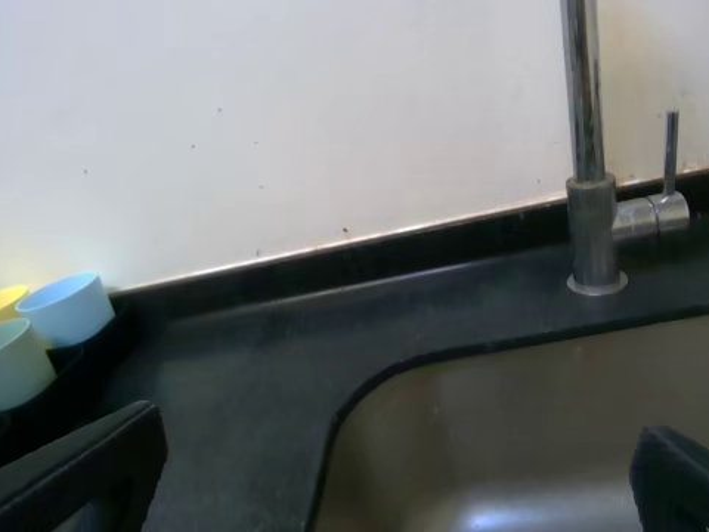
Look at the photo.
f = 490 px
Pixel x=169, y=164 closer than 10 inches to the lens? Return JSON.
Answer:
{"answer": false}
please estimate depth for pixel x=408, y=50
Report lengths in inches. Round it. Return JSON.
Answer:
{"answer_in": 17}
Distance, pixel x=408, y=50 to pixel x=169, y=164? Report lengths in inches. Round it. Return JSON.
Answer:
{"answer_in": 10}
